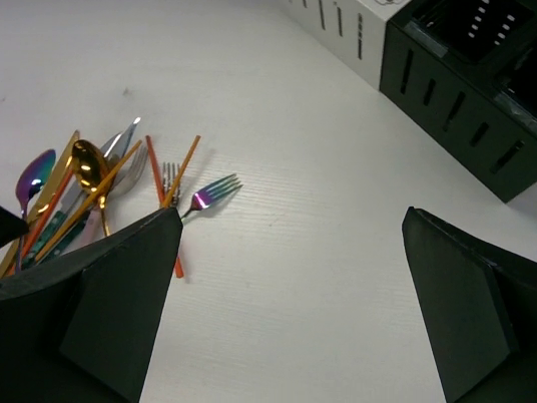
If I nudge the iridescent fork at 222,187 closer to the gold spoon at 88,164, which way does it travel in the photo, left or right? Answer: Left
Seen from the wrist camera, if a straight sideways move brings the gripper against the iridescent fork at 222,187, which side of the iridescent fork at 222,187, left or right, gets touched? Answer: Right
